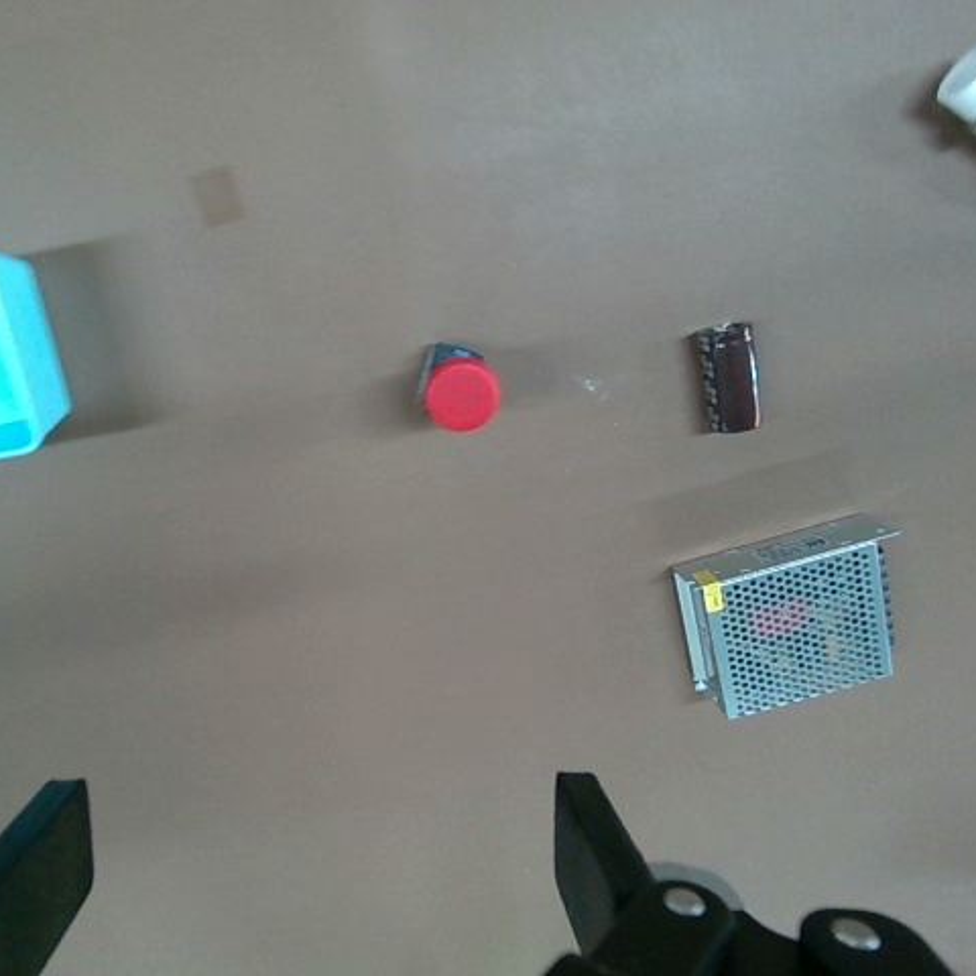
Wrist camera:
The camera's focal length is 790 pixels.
check: width of the red button at column 462, row 391 < 0.02 metres? Return JSON.
Answer:
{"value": false}
How far from the camera would you say the red button at column 462, row 391 is in m? Round it. Return JSON.
Answer:
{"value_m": 0.41}
